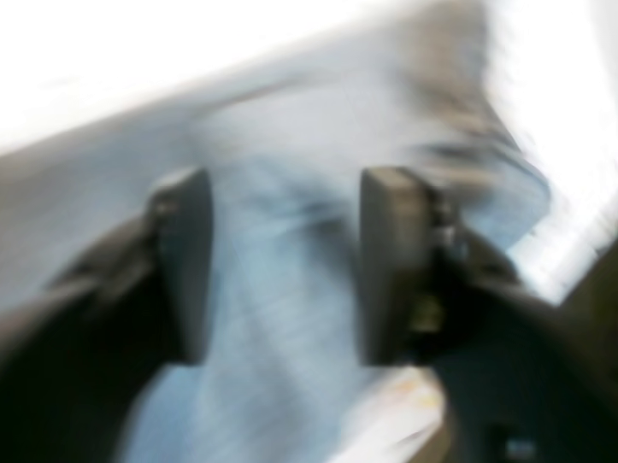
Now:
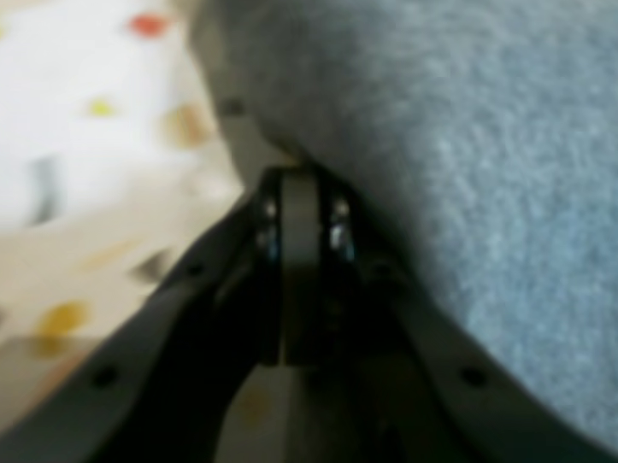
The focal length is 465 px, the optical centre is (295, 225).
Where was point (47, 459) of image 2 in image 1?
on the gripper
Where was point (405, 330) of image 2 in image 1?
on the gripper
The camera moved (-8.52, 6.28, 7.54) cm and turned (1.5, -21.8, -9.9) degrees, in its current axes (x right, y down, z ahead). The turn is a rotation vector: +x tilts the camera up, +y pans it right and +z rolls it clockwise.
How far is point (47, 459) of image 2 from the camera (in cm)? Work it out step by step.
In image 1: it moves with the camera, so can't triangulate
Depth by eye ≈ 5.1 cm
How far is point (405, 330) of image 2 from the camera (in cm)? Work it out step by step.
In image 1: it moves with the camera, so can't triangulate
Depth by eye ≈ 7.5 cm
